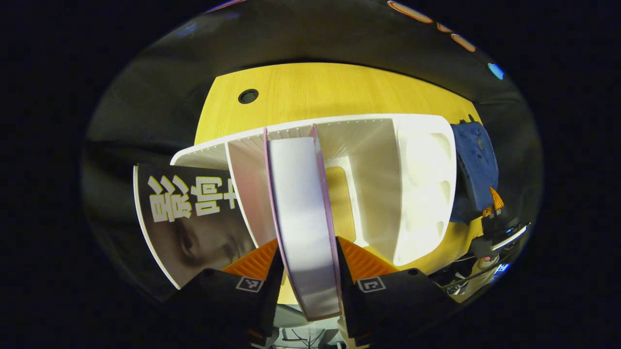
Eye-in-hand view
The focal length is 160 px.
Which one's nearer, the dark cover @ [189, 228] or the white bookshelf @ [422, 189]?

It's the dark cover.

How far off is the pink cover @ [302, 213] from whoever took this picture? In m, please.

It's roughly 0.111 m from the lens.

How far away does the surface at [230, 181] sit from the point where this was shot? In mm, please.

Around 185 mm.

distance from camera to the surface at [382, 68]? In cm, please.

The depth is 35.0 cm.

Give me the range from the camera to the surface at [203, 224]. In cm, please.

Depth: 13.0 cm.

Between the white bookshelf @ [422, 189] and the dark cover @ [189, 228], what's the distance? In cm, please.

Best guess: 26.5 cm.

